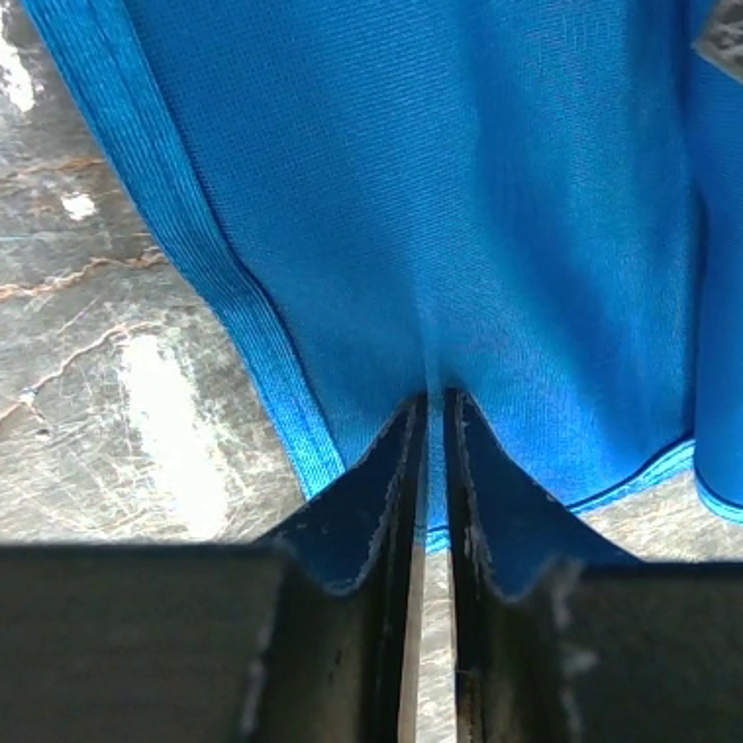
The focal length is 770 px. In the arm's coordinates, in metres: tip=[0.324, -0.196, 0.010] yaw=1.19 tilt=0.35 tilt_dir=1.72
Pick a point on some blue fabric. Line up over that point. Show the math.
Blue fabric: at (389, 85)
Going straight down, the gripper lands at: (434, 411)
Error right in the picture ≈ -0.005 m
Error up in the picture ≈ 0.067 m
Picture right, in the arm's axes = (cos(yaw), sin(yaw)) = (cos(1.19), sin(1.19)) = (0.372, 0.928)
Picture up, in the arm's axes = (-sin(yaw), cos(yaw)) = (-0.928, 0.372)
Move = error right * picture right + error up * picture up = -0.005 * (0.372, 0.928) + 0.067 * (-0.928, 0.372) = (-0.064, 0.020) m
Goal = tip + move = (0.324, -0.196) + (-0.064, 0.020) = (0.260, -0.176) m
Distance to move = sqrt((-0.064)^2 + 0.020^2) = 0.067 m
Lined up before the move (within 0.02 m)? 0.067 >= 0.02, so no
